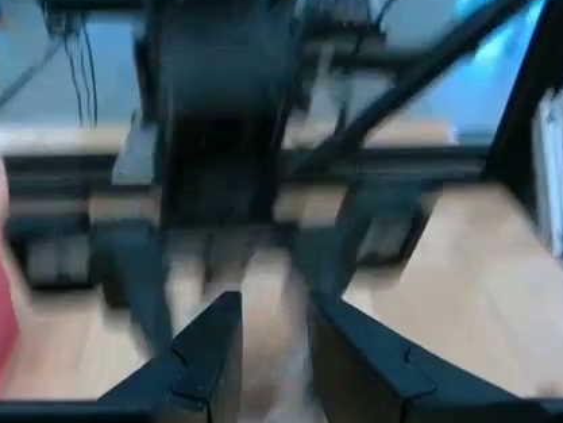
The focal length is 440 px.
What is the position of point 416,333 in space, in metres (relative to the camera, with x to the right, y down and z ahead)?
(0.105, 0.096, 0.354)

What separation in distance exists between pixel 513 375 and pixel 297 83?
283 mm

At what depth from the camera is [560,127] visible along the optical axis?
18.15 inches

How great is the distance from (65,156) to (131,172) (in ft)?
0.392

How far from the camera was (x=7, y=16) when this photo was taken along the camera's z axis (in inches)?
159.40

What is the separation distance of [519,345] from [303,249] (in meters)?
0.261

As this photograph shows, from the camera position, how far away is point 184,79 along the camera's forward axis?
15.4 cm

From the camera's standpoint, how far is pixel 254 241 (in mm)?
195

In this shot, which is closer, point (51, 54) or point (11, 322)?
point (11, 322)

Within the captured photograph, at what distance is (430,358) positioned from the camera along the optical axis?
2.79 inches

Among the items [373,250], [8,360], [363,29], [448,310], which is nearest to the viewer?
[373,250]

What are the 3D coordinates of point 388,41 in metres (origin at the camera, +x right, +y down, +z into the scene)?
(0.163, -0.264, 0.712)

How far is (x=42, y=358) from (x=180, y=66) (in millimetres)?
270

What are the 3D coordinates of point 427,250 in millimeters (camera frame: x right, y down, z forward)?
(137, 38, 435)

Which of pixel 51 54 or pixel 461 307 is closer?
pixel 461 307

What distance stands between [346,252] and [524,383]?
0.744ft

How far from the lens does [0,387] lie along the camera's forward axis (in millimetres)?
290

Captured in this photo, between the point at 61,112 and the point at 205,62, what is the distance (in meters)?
2.797

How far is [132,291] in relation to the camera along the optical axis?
15.6 centimetres

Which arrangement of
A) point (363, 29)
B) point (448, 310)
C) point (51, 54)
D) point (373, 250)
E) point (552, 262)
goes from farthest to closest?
point (51, 54)
point (363, 29)
point (552, 262)
point (448, 310)
point (373, 250)

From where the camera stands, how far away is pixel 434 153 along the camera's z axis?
0.547 m

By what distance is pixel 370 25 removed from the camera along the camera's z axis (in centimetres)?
70.0

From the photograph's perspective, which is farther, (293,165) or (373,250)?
(293,165)
